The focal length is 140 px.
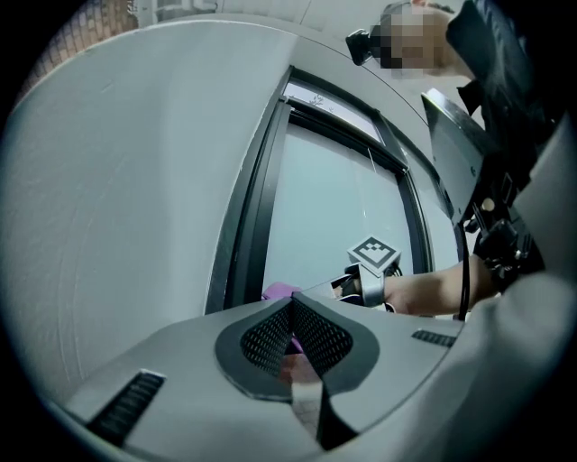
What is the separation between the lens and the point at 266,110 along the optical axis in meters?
0.385

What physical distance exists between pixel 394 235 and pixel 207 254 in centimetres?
73.0

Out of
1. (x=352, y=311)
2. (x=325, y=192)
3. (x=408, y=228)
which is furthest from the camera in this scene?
(x=408, y=228)

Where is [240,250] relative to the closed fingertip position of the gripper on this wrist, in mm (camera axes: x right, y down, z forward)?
(-105, -15, 147)

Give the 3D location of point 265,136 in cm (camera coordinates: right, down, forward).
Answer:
(-7.5, -29.1, 36.7)

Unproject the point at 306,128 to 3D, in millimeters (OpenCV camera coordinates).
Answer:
(75, -474, 538)

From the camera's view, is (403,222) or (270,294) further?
(403,222)

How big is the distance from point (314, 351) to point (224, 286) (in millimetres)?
193

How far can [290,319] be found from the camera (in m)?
0.098

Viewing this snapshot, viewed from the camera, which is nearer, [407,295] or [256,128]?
[407,295]

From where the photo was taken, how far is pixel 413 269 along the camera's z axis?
1.808ft

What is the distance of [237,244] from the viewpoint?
0.258 m

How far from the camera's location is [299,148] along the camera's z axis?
50.7 centimetres

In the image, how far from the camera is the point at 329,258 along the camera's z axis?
415 mm

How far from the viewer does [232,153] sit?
0.908 feet

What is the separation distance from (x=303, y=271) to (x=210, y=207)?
0.285 metres

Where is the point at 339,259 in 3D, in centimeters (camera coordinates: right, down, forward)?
(16.2, 9.3, 42.6)

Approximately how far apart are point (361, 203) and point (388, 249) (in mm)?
397

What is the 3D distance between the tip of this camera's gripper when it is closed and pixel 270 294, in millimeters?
168

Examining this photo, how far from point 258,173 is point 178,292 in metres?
0.298

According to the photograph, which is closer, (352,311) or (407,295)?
(352,311)

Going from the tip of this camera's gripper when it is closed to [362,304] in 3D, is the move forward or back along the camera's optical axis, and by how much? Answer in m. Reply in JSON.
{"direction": "forward", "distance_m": 0.053}

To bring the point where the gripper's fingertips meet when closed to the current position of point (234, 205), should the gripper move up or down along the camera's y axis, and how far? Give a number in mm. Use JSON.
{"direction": "up", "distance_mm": 106}

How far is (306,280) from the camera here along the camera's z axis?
1.220 feet

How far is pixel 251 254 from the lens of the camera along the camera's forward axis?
257 millimetres

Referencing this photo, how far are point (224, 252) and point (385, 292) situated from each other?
27.5 cm

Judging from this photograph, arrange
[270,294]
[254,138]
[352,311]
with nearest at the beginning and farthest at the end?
[352,311], [270,294], [254,138]
